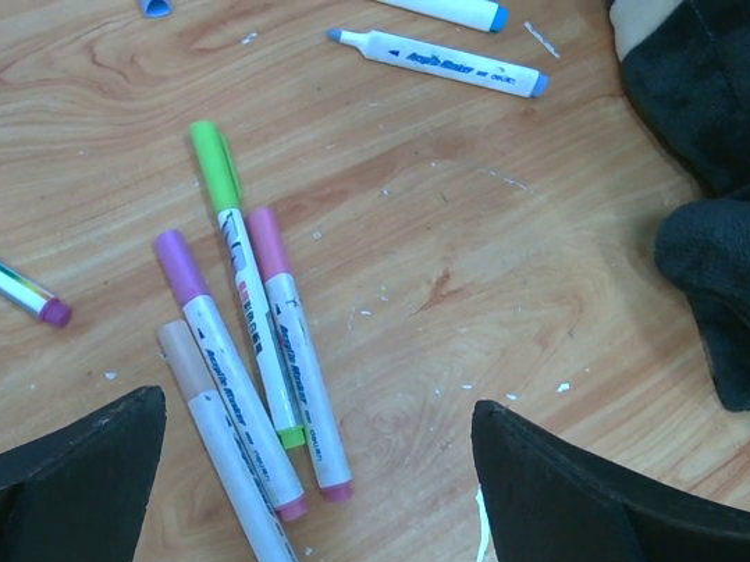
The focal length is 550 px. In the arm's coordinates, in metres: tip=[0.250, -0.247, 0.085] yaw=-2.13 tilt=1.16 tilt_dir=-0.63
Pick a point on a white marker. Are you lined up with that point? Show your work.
White marker: pixel (324, 441)
Where the gripper would land, going straight down: (290, 431)
Offset right in the picture ≈ 0.014 m
Offset up in the picture ≈ -0.003 m
Picture right, in the arm's axes = (cos(yaw), sin(yaw)) = (cos(-2.13), sin(-2.13)) = (-0.531, -0.848)
Picture up, in the arm's axes = (-sin(yaw), cos(yaw)) = (0.848, -0.531)
Move = offset right * picture right + offset up * picture up = 0.014 * (-0.531, -0.848) + (-0.003) * (0.848, -0.531) = (-0.010, -0.010) m
Goal = tip + move = (0.250, -0.247) + (-0.010, -0.010) = (0.240, -0.257) m
Length of the move = sqrt((-0.010)^2 + (-0.010)^2) = 0.014 m
Lined up (within 0.02 m)? 0.014 < 0.02, so yes
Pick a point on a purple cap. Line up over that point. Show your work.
Purple cap: pixel (181, 270)
Where the gripper would land, going straight down: (290, 431)
Offset right in the picture ≈ -0.046 m
Offset up in the picture ≈ 0.061 m
Picture right, in the arm's axes = (cos(yaw), sin(yaw)) = (cos(-2.13), sin(-2.13)) = (-0.531, -0.848)
Picture up, in the arm's axes = (-sin(yaw), cos(yaw)) = (0.848, -0.531)
Move = offset right * picture right + offset up * picture up = -0.046 * (-0.531, -0.848) + 0.061 * (0.848, -0.531) = (0.076, 0.007) m
Goal = tip + move = (0.250, -0.247) + (0.076, 0.007) = (0.326, -0.240) m
Length of the move = sqrt(0.076^2 + 0.007^2) = 0.076 m
Lined up before moving (within 0.02 m)? 0.076 >= 0.02, so no
